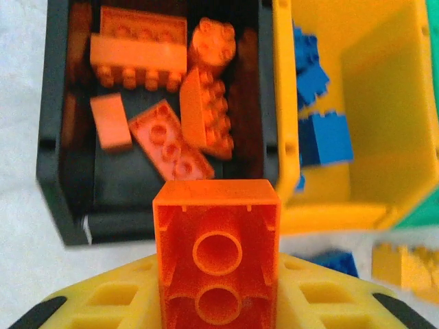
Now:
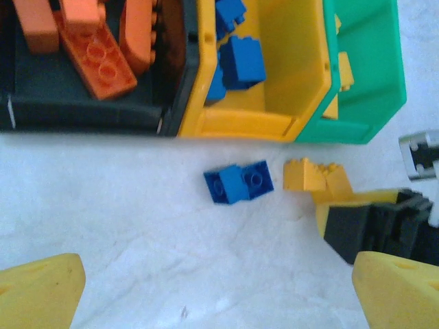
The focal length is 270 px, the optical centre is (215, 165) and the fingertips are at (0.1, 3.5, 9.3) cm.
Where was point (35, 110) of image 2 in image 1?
[112, 227]
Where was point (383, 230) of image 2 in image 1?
out of view
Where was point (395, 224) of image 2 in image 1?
out of view
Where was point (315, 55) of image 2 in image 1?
[424, 141]
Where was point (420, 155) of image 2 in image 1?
out of view
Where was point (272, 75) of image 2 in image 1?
[360, 147]
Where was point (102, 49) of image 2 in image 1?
[177, 145]
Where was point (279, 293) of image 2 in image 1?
out of view
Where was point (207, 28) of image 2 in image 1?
[288, 136]
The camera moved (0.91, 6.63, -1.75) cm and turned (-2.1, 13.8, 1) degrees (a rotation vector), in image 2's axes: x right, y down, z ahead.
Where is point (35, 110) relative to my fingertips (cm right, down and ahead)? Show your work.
Same point in image 1: (112, 227)
Lens distortion: small
Corrected for the turn = (112, 227) rotated by (2.1, -13.8, -1) degrees = (31, 227)
Shift in y = 227 - 110 = 117 px
Pixels from centre = 227 - 165 = 62 px
Depth = (focal length × move down - pixels from centre × move ahead) / shift = (270 × 6.63 - 62 × (-1.75)) / 117 = (1790.1 - (-108.5)) / 117 = 1898.6 / 117 = 16.2 cm
Right of the camera ≈ -11.0 cm
Down from the camera ≈ -3.3 cm
From the fingertips = (right, down, depth) - fingertips = (-11.0, -3.3, 16.2) - (0.1, 3.5, 9.3) = (-11.1, -6.8, 6.9) cm
Between the fingers? no
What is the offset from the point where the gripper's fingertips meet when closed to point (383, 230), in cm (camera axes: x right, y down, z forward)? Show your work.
Same point in image 1: out of view, so can't triangulate
Depth ≈ 22.7 cm
Right of the camera ≈ 14.3 cm
Down from the camera ≈ 5.6 cm
From the fingertips = (right, down, depth) - fingertips = (14.3, 5.6, 22.7) - (0.1, 3.5, 9.3) = (14.2, 2.1, 13.4) cm
Between the fingers? no
